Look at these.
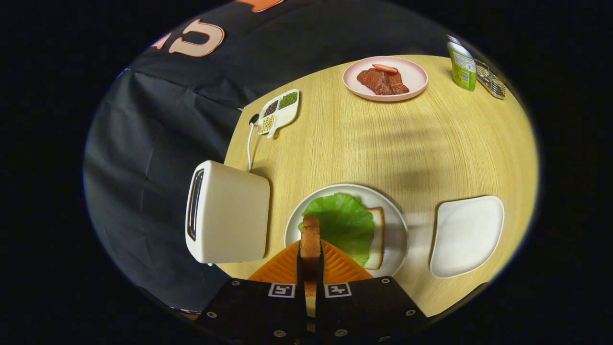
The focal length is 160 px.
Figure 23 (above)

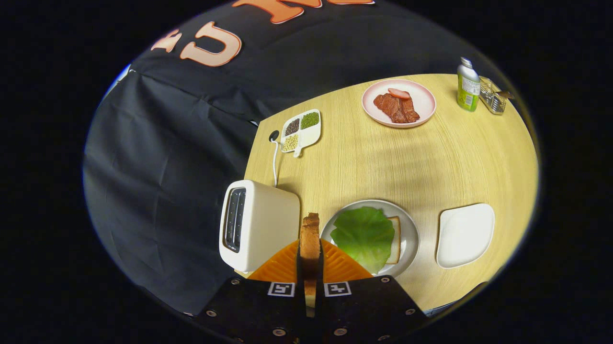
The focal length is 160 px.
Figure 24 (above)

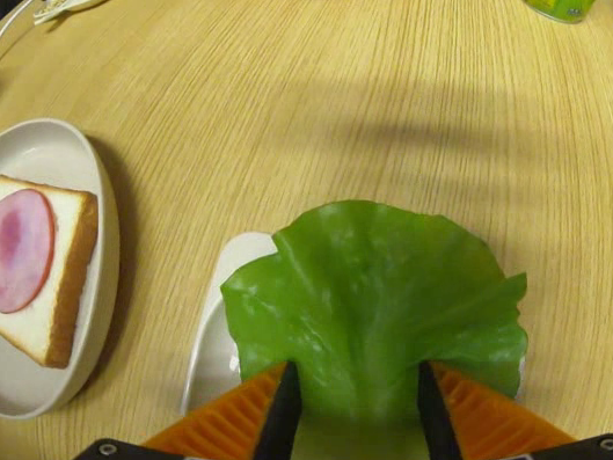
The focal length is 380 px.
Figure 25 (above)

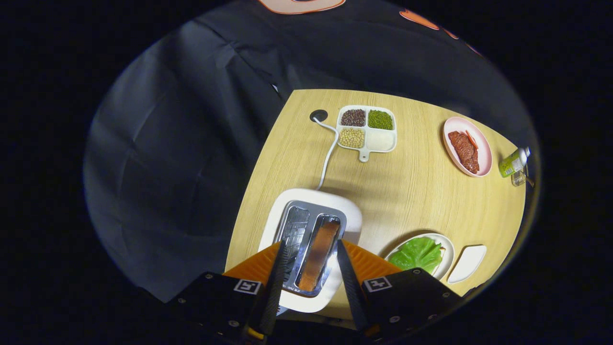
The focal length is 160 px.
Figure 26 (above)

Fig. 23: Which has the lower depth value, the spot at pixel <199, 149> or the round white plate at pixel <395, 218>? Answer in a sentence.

The closer one is the round white plate at pixel <395, 218>.

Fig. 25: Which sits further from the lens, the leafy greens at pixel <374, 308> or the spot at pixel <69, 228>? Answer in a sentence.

It's the spot at pixel <69, 228>.

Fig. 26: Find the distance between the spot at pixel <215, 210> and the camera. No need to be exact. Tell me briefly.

Looks like 70 cm.

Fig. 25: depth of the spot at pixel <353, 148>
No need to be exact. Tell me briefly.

Roughly 20 cm from the viewpoint.

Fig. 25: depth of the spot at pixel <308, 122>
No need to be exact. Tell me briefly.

Maybe 21 cm.

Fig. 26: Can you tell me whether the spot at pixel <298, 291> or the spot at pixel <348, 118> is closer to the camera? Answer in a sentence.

I'd say the spot at pixel <298, 291>.

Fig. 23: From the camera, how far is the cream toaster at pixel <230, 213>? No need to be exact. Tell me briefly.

About 24 cm from the camera.

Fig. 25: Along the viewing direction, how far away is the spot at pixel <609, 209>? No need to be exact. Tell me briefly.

About 16 cm from the camera.

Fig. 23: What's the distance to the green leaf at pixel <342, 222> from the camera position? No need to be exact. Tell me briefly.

Roughly 22 cm from the viewpoint.

